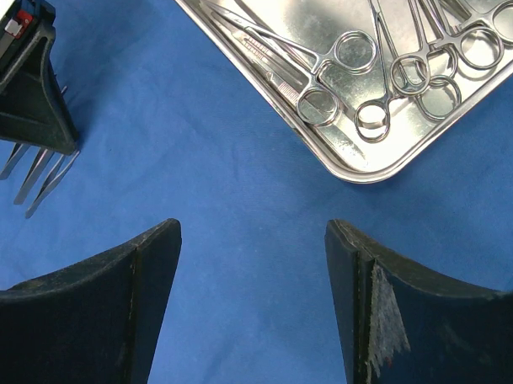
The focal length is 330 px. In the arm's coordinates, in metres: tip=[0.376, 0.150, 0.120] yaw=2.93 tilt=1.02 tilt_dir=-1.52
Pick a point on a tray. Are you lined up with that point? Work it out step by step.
Tray: pixel (309, 13)
Where the gripper would land if lowered vertically: (307, 222)
Offset right in the picture: about 0.005 m
Offset up in the picture: about 0.154 m
Picture right, in the arm's axes = (cos(yaw), sin(yaw)) = (cos(2.93), sin(2.93)) = (-0.978, 0.210)
Picture up, in the arm's axes = (-sin(yaw), cos(yaw)) = (-0.210, -0.978)
Move = offset right * picture right + offset up * picture up = 0.005 * (-0.978, 0.210) + 0.154 * (-0.210, -0.978) = (-0.037, -0.150) m
Goal = tip + move = (0.376, 0.150) + (-0.037, -0.150) = (0.339, 0.000) m
Length of the move = sqrt((-0.037)^2 + (-0.150)^2) = 0.154 m
Lined up (within 0.02 m)? 0.154 >= 0.02, so no
